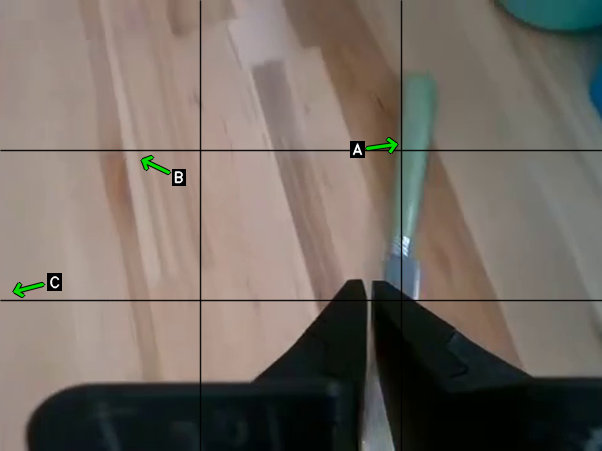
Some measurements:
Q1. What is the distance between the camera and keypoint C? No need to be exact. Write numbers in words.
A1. Twenty-four centimetres.

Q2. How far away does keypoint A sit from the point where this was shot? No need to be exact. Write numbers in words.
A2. Twenty-two centimetres.

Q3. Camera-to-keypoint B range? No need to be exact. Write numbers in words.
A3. Twenty-five centimetres.

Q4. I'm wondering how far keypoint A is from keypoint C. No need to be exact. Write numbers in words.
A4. Twenty-three centimetres.

